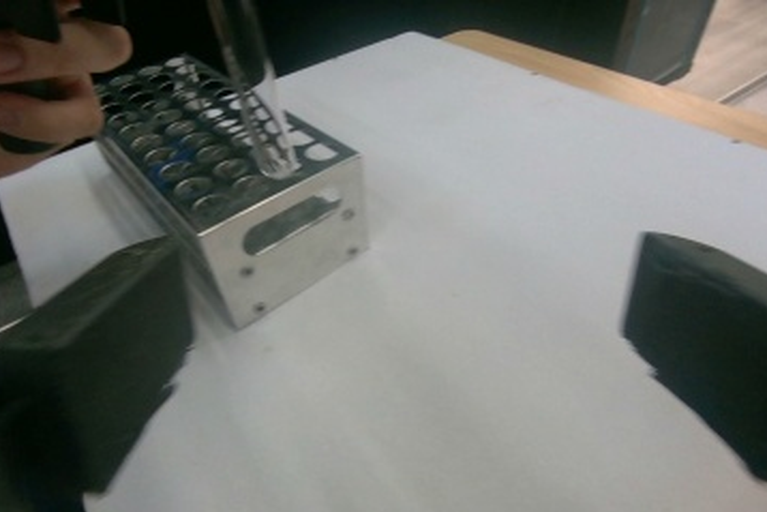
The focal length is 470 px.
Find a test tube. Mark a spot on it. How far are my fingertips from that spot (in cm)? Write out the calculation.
Where the fingertips would meet: pixel (411, 283), depth ≈ 11.2 cm
Test tube: pixel (236, 28), depth ≈ 14.7 cm
Ahead = object depth − fingertip depth = 14.7 − 11.2 = 3.5 cm
Right of the fingertips ≈ -5.2 cm
Down from the fingertips ≈ -7.9 cm
Straight-line distance = √(ahead² + right² + down²) = √(3.5² + (-5.2)² + (-7.9)²) = 10.1 cm
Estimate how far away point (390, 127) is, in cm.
43.1
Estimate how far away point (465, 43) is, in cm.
61.4
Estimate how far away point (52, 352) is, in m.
0.055
